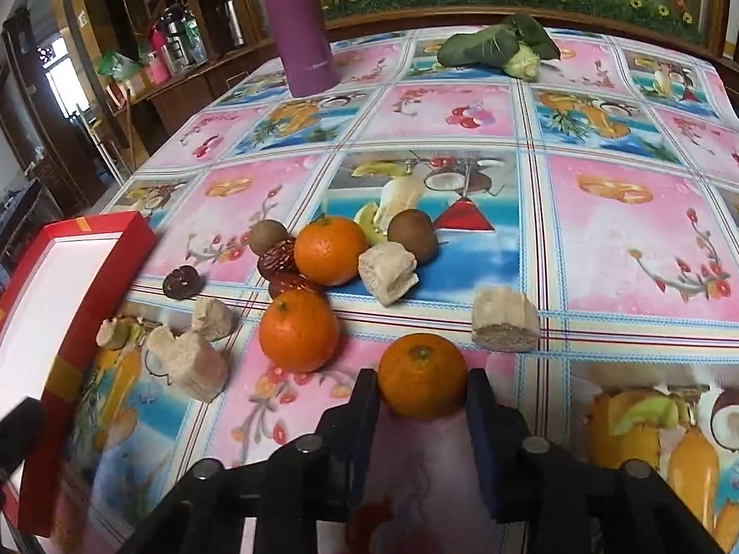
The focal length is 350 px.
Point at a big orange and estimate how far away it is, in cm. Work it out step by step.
Position in the image: (422, 373)
Edges: (377, 376), (466, 376)
Size in the image = 466 - 377 = 89 px
Real size: about 3.0 cm
Distance from the camera = focal length * real size / size in the image = 350 * 3.0 / 89 = 11.8 cm
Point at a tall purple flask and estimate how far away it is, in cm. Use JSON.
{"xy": [294, 30], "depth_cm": 28.8}
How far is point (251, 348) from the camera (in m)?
0.15
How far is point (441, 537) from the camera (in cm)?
9.6
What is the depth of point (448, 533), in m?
0.10
